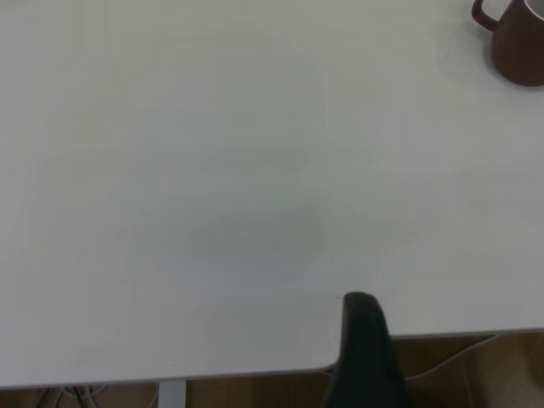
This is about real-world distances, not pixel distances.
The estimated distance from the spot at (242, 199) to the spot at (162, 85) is 6.6 in.
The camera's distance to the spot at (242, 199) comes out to 20.5 in.
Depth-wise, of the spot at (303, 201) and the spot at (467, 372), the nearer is the spot at (303, 201).
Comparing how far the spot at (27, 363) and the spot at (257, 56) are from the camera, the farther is the spot at (257, 56).
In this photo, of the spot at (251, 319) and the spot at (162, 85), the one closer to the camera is the spot at (251, 319).
